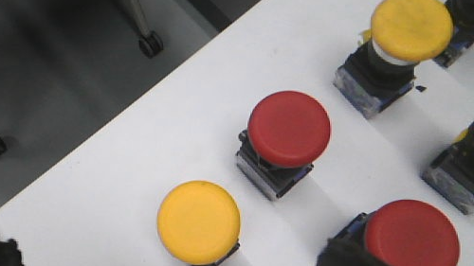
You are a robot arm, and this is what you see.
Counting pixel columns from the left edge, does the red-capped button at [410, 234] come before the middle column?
No
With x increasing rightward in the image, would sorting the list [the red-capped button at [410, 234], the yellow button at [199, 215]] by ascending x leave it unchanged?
No
